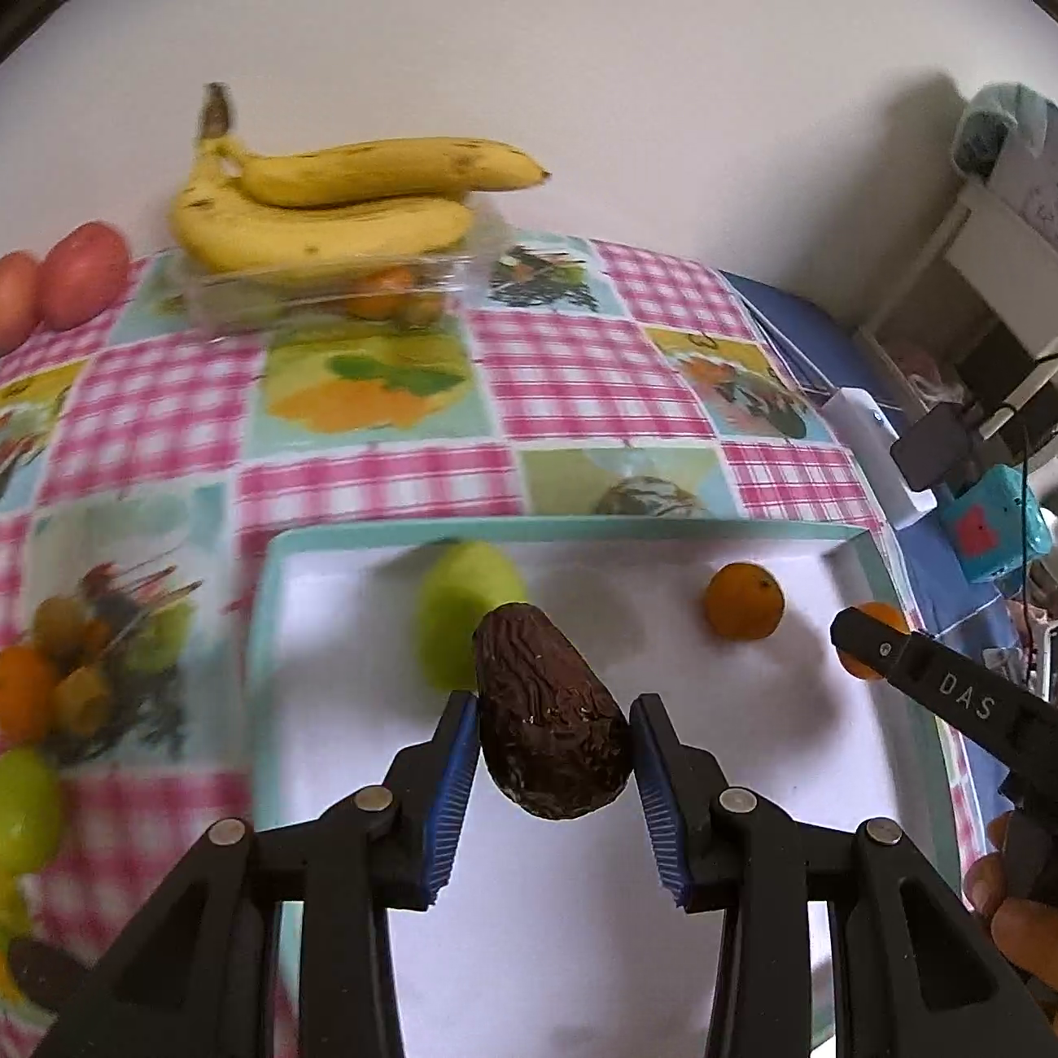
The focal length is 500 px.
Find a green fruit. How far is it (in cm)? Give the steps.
Pixel: (474, 578)
Edges: (425, 675), (498, 550)
Apparent size = sqrt((498 - 425)**2 + (675 - 550)**2) = 145 px
Actual size ~ 4.8 cm
Distance = focal length * actual size / apparent size = 500 * 4.8 / 145 = 16.6 cm
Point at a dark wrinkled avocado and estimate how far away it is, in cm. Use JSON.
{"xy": [556, 736], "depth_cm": 10.1}
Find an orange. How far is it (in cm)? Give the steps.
Pixel: (741, 601)
Edges: (743, 562), (743, 640)
Apparent size = 640 - 562 = 78 px
Actual size ~ 3.3 cm
Distance = focal length * actual size / apparent size = 500 * 3.3 / 78 = 21.2 cm
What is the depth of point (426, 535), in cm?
17.3
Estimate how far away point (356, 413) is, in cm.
21.1
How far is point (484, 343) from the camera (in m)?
0.261
